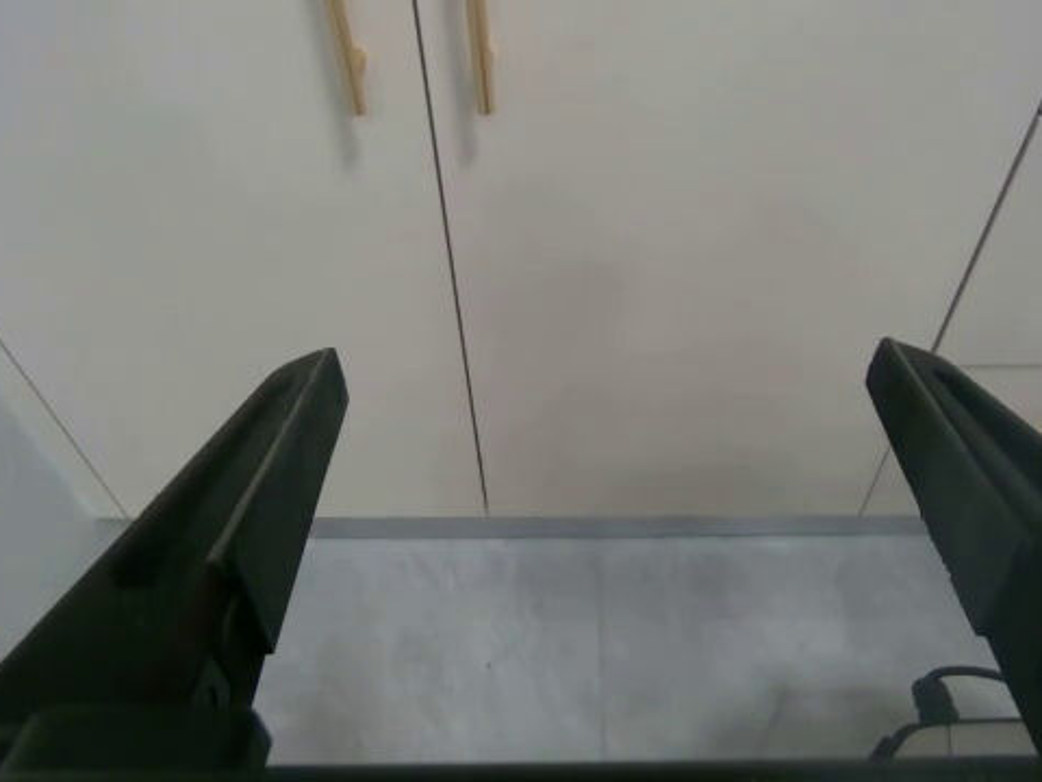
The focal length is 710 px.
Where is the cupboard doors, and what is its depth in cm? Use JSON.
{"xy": [734, 240], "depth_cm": 52.3}
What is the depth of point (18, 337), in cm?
57.4
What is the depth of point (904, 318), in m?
0.575
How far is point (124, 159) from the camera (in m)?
0.474
